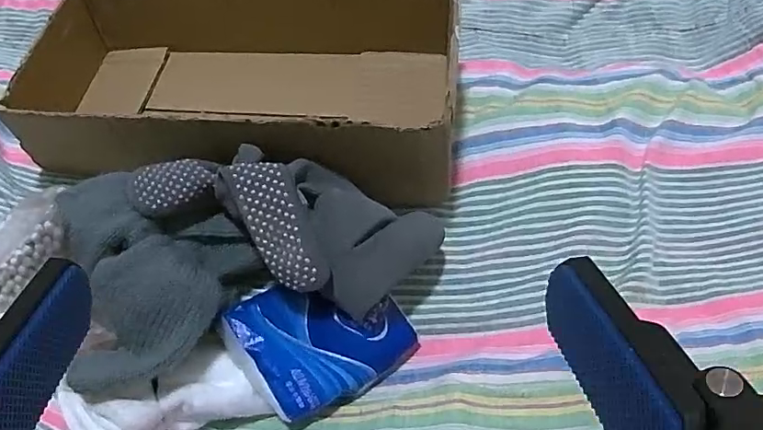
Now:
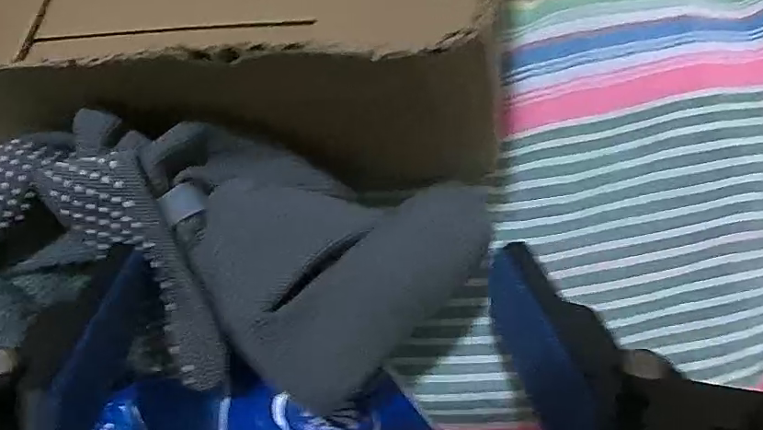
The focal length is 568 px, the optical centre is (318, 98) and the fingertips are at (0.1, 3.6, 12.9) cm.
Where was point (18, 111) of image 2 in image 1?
[147, 148]
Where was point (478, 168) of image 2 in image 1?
[437, 199]
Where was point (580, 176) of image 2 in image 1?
[493, 206]
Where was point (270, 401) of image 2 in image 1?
[331, 308]
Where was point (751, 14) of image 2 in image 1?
[605, 123]
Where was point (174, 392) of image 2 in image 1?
[283, 298]
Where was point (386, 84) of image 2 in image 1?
[400, 145]
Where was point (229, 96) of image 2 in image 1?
[322, 146]
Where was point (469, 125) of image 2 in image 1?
[436, 170]
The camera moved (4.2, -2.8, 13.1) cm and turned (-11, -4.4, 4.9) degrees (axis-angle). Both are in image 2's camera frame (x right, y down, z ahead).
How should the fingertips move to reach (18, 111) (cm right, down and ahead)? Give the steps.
In image 1: (147, 148)
Lens distortion: too large to triangulate
Depth by eye ~ 15.2 cm
Right of the camera ~ -8.9 cm
Down from the camera ~ 0.4 cm
Offset = (right, down, depth) - fingertips = (-8.9, 0.4, 15.2) - (0.1, 3.6, 12.9) = (-9.0, -3.2, 2.3) cm
Between the fingers? no
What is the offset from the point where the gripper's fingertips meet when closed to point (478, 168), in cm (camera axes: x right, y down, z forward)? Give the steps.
In image 1: (437, 199)
Lens distortion: small
Corrected for the turn = (437, 199) rotated by (11, 4.4, -4.9) degrees = (485, 77)
Shift in y = 77 - 168 = -91 px
Pixels from centre = 77 - 98 = -21 px
Depth = (focal length * move down - pixels from centre * move ahead) / shift = (568 * (-2.8) - (-21) * 13.1) / (-91) = (-1590.4 - (-275.1)) / (-91) = -1315.3 / (-91) = 14.5 cm
Right of the camera ~ 4.2 cm
Down from the camera ~ 1.9 cm
Offset = (right, down, depth) - fingertips = (4.2, 1.9, 14.5) - (0.1, 3.6, 12.9) = (4.1, -1.7, 1.6) cm
Between the fingers? no
